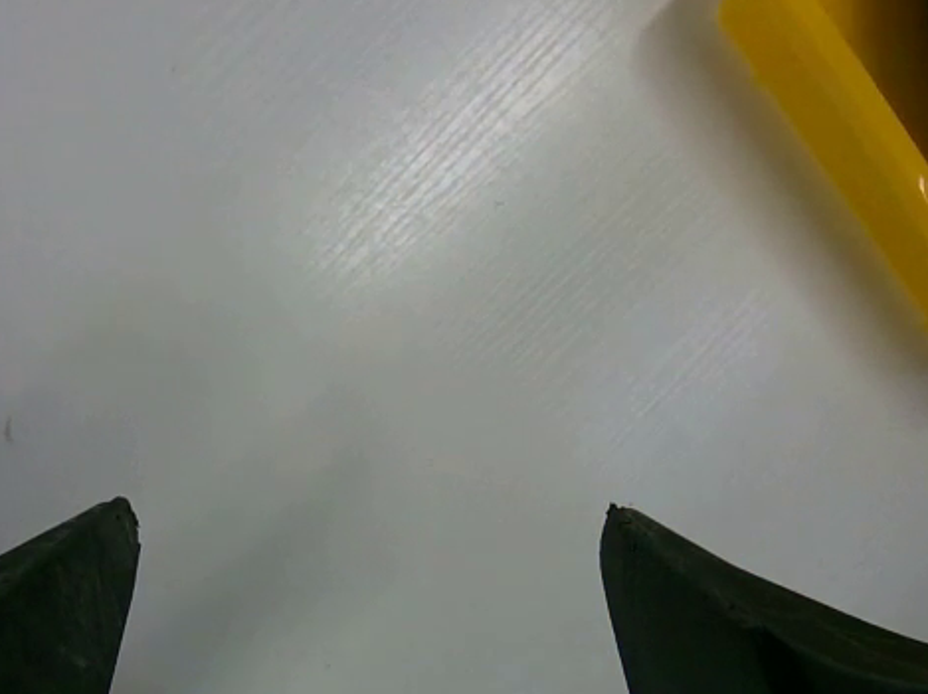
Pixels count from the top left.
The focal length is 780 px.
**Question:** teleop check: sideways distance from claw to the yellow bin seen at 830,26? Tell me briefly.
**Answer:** Best guess: 16.9 centimeters to the right.

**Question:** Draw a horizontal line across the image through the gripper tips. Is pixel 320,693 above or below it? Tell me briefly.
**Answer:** In the image, pixel 320,693 is below the gripper tips.

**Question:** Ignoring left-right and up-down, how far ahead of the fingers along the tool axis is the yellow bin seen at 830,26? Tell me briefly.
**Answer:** 22.1 centimeters or so.

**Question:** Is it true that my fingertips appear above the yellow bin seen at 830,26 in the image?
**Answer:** No.

